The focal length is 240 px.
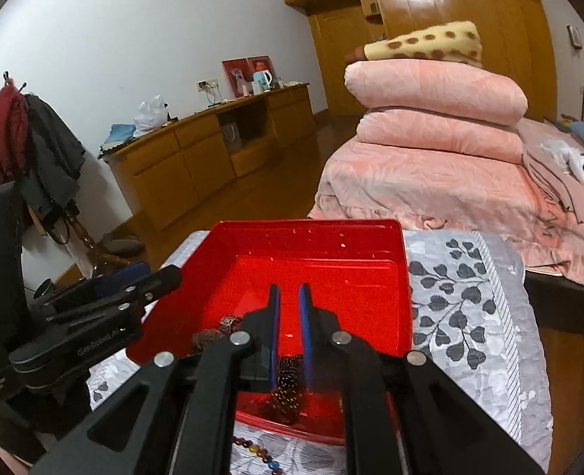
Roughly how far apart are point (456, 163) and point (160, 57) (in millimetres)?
2210

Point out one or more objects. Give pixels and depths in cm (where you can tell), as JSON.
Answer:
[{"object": "gray cloth", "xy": [470, 309], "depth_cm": 21.0}, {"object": "colored bead bracelet", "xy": [264, 456]}]

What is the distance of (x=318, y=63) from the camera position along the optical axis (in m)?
3.171

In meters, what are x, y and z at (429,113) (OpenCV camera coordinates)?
(0.448, -0.399, 0.625)

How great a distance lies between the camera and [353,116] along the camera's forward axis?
3.228 m

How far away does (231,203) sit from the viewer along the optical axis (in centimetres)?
163.4

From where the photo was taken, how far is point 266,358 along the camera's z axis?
74mm

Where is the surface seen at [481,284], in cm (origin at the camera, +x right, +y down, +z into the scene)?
(23.3, 5.8, 23.0)

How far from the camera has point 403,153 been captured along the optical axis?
0.708m

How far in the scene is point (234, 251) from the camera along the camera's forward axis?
1.193 feet

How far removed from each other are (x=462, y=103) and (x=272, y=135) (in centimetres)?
183.6

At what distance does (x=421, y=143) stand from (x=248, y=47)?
2.487 metres

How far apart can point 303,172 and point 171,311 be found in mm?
1677

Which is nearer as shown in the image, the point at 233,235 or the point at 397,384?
the point at 397,384

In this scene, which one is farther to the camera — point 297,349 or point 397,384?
point 297,349

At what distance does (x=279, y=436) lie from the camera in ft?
0.529

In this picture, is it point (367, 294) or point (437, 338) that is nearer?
point (437, 338)

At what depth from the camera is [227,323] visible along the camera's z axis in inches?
9.70
